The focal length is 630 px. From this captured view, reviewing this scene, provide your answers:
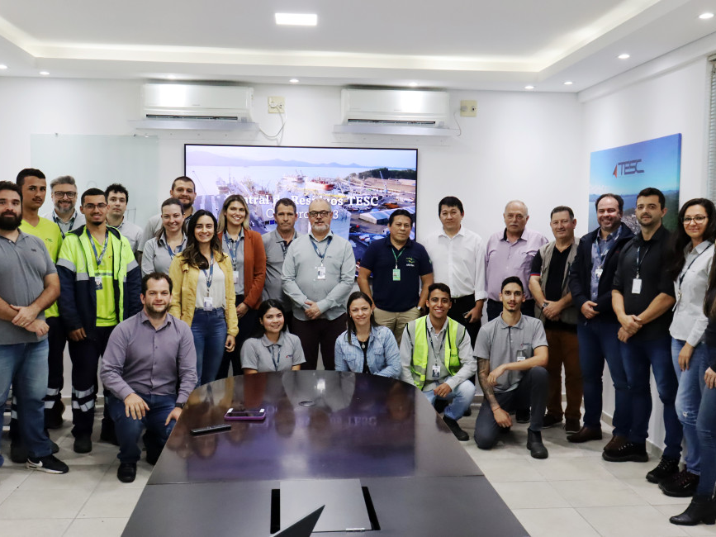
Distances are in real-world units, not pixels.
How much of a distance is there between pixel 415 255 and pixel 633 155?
1985 mm

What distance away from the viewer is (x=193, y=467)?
2284 millimetres

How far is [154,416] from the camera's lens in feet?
13.4

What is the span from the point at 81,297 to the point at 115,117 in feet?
7.30

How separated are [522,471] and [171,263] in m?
2.88

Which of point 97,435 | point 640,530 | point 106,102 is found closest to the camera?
point 640,530

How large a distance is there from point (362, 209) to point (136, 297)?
2.38m

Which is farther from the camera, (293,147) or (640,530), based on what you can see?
(293,147)

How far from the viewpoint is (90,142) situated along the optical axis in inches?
230

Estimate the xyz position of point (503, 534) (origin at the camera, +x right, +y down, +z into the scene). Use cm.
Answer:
(42, 77, 181)

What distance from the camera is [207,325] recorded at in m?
4.55

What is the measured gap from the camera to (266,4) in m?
4.27

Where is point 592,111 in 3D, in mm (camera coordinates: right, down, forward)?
(2264, -1511, 6058)

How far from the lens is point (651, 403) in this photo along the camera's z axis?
4353 millimetres

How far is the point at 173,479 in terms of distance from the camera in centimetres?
216

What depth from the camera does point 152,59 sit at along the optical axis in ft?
18.1

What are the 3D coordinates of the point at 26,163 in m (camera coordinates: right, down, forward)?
(-3.05, -0.96, 5.81)

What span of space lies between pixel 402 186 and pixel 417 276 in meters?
1.12

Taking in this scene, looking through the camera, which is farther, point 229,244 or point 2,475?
point 229,244

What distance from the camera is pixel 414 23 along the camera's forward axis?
4.67m

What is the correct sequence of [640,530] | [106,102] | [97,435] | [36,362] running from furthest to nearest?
[106,102]
[97,435]
[36,362]
[640,530]

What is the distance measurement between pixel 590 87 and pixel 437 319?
9.45 ft

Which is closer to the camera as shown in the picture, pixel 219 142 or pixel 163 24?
pixel 163 24
